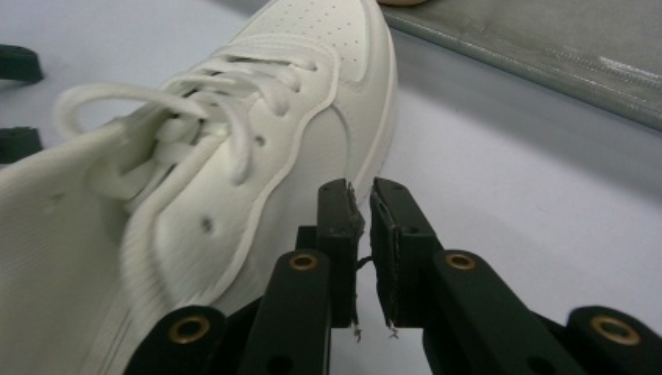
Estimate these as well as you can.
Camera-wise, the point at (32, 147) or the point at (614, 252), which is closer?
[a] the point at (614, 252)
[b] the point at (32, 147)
a
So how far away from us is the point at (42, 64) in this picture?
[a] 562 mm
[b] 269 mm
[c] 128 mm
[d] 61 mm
b
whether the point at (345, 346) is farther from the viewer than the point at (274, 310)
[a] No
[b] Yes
b
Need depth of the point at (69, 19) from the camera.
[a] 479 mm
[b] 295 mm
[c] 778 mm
b
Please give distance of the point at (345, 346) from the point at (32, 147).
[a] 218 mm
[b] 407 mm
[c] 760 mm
a
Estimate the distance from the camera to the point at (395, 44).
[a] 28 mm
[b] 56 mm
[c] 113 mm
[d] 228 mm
d
